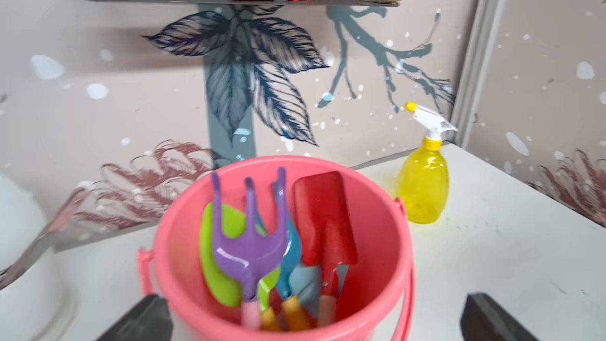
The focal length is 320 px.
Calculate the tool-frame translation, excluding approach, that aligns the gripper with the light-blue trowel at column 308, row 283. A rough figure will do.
left 1 cm, down 21 cm
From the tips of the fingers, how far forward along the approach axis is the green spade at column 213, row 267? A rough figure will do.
16 cm
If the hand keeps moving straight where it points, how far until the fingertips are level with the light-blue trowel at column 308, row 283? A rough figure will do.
18 cm
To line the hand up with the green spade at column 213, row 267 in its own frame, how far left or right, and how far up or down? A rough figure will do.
left 10 cm, down 17 cm
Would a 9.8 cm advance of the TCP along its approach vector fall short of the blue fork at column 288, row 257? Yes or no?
yes
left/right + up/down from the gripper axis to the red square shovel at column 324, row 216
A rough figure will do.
right 1 cm, down 16 cm
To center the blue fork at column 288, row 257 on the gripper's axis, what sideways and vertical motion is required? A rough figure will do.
left 3 cm, down 18 cm
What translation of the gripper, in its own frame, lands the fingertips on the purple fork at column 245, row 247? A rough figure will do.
left 7 cm, down 15 cm, forward 16 cm
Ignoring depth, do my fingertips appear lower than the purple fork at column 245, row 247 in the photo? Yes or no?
yes
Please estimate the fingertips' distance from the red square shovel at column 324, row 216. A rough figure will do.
27 cm
